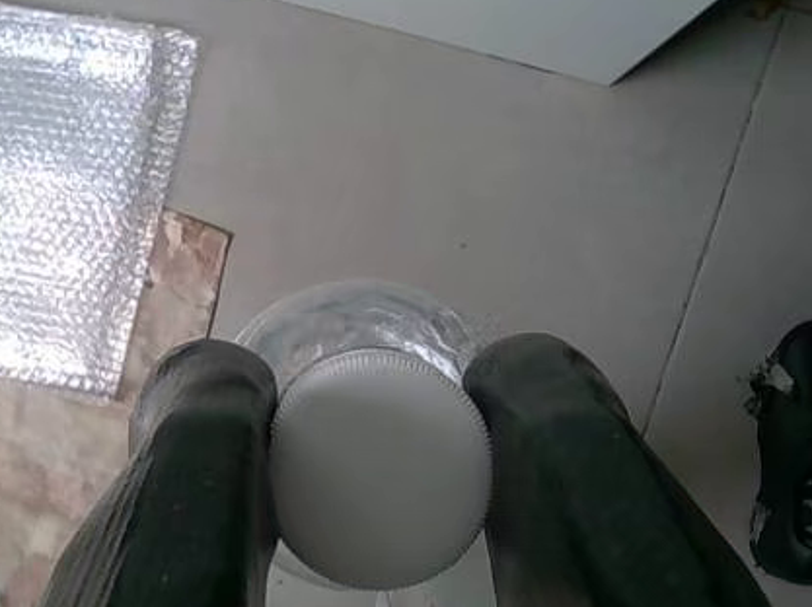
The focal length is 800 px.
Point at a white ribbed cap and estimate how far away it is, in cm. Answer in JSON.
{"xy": [380, 446], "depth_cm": 8.7}
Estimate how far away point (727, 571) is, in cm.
6.2
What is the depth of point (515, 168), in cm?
60.1
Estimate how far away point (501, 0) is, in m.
0.481
